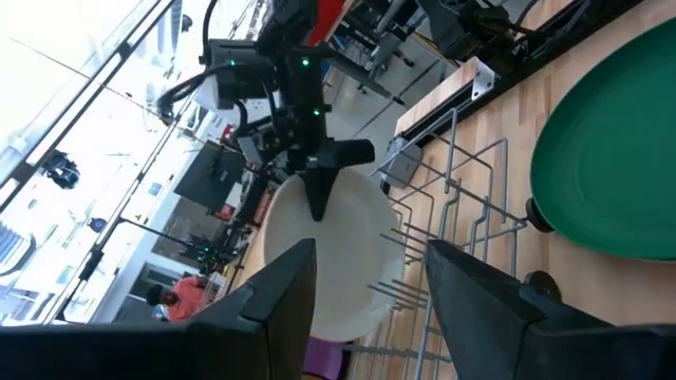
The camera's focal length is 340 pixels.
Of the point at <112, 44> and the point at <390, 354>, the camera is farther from the point at <112, 44>.
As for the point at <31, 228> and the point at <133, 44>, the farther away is the point at <31, 228>.
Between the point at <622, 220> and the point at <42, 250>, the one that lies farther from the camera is the point at <42, 250>.
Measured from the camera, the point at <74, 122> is 8.6 ft away.
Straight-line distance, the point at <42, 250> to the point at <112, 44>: 7.8 ft.
